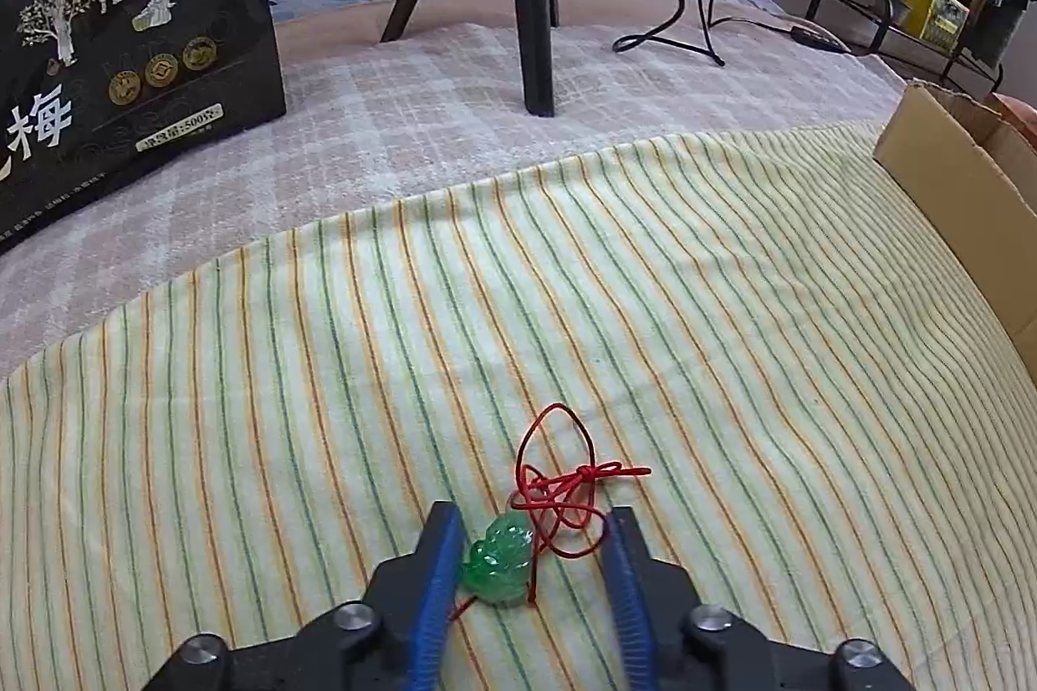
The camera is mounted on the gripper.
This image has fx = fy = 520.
1. Poking the striped cloth at [756, 323] so it moves away from the image's vertical centre line: right or left side?
Left
2. Should the camera swing left or right to carry the striped cloth at [756, 323] away from the centre of the view?
Left
